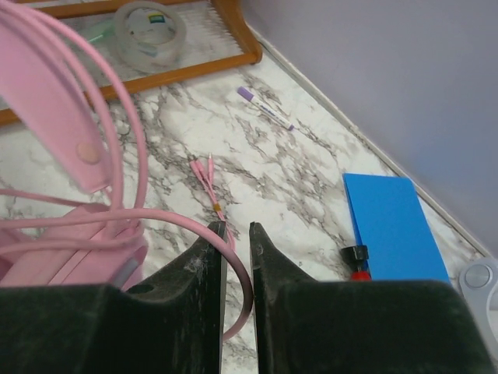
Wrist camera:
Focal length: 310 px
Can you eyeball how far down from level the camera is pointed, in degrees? 61 degrees
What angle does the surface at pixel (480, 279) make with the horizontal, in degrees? 87 degrees
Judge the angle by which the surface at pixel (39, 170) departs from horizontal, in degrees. 0 degrees
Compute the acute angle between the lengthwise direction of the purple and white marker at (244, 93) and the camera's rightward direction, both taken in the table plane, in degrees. 33 degrees
